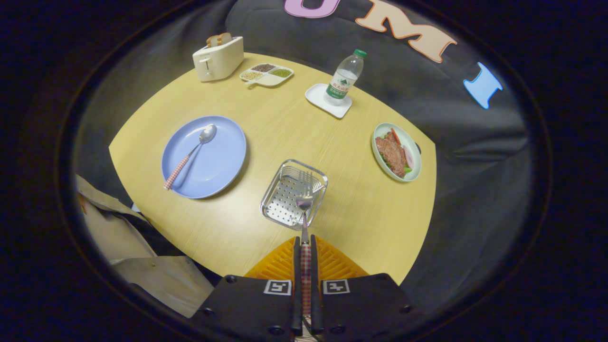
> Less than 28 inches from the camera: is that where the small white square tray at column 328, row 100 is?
Yes
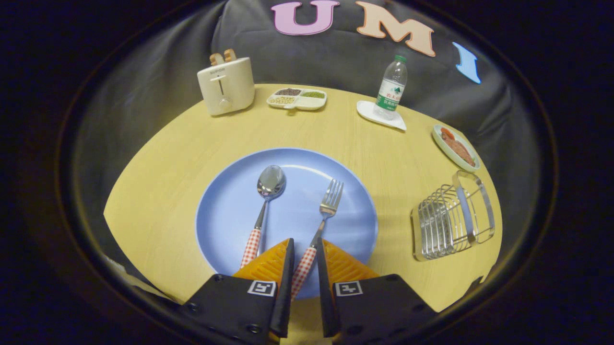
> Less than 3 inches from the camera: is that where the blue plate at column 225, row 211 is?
No
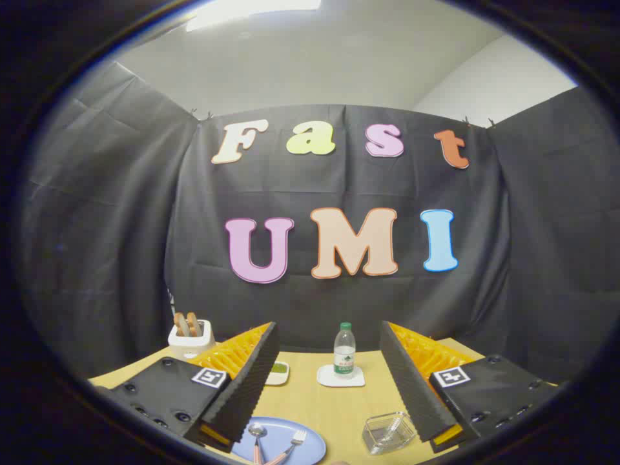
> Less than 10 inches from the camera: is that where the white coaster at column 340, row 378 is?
No
